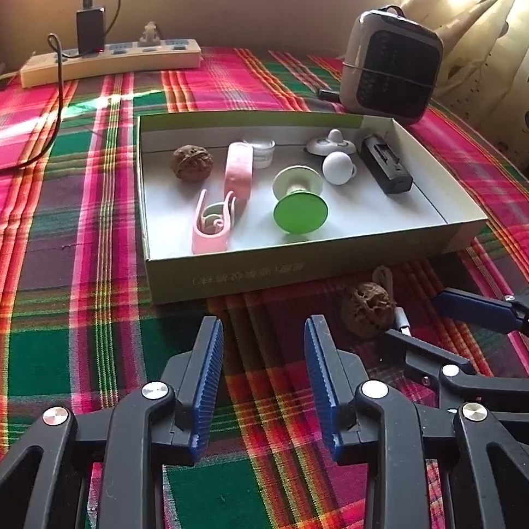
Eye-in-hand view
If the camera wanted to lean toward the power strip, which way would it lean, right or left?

left

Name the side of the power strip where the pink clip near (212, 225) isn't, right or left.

left

